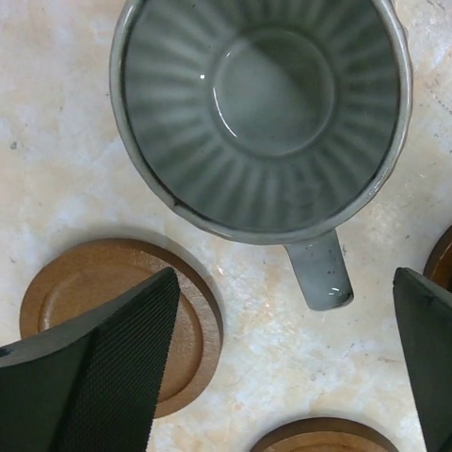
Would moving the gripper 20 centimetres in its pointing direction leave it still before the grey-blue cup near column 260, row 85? no
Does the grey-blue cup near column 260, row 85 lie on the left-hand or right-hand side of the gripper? left
